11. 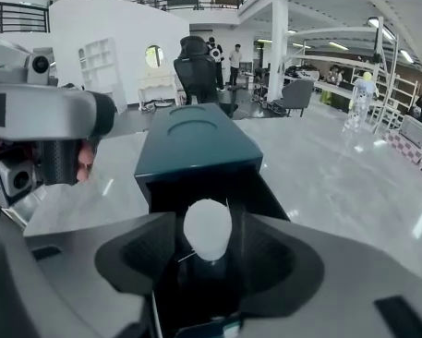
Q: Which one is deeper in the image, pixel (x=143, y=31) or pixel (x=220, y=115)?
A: pixel (x=143, y=31)
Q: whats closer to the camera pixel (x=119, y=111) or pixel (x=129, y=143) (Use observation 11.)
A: pixel (x=129, y=143)
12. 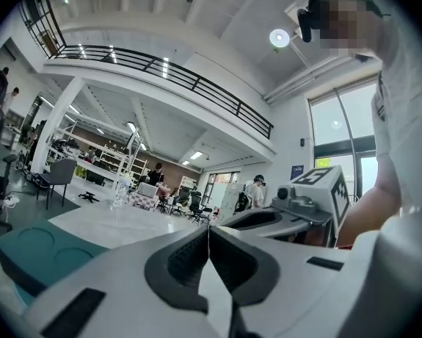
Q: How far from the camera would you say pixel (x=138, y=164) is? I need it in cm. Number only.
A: 519.5
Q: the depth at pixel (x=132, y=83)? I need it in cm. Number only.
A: 156.6
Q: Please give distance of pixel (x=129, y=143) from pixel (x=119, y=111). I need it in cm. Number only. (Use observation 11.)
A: 349.0
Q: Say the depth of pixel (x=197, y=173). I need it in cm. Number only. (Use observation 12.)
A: 597.7
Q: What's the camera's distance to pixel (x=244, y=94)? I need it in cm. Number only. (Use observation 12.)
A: 308.4
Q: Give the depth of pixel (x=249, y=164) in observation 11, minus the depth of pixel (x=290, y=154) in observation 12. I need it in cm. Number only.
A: -228.7
